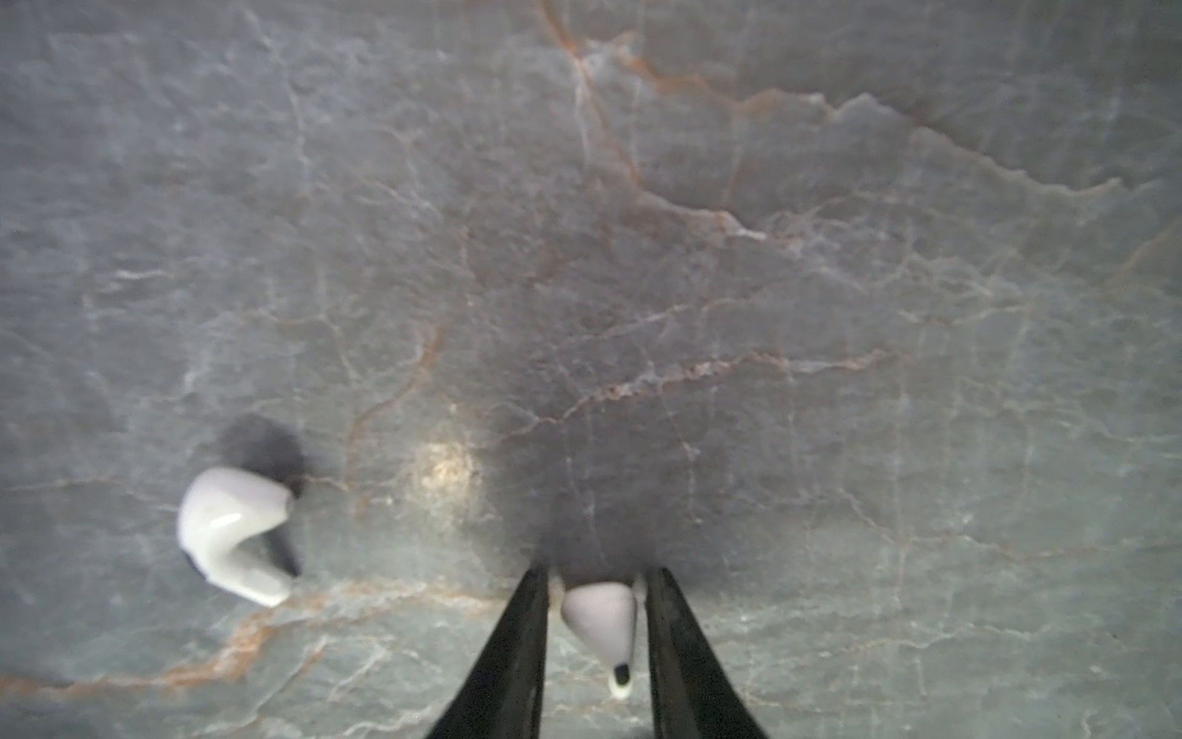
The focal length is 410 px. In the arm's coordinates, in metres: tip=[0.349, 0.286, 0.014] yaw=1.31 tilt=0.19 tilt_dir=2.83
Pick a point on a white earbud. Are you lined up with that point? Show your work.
White earbud: pixel (597, 616)
Going straight down, the gripper lands at: (592, 591)
Error right in the image ≈ 0.001 m
Error up in the image ≈ -0.002 m
Image right, in the arm's axes = (cos(yaw), sin(yaw)) = (cos(1.31), sin(1.31)) = (0.258, 0.966)
Image up, in the arm's axes = (-sin(yaw), cos(yaw)) = (-0.966, 0.258)
Move = error right × image right + error up × image up = 0.001 × (0.258, 0.966) + (-0.002) × (-0.966, 0.258) = (0.002, 0.000) m
Target = tip + move = (0.349, 0.286) + (0.002, 0.000) = (0.351, 0.286) m
Length of the move = √(0.002² + 0.000²) = 0.002 m
Lined up (within 0.02 m)? 0.002 < 0.02, so yes
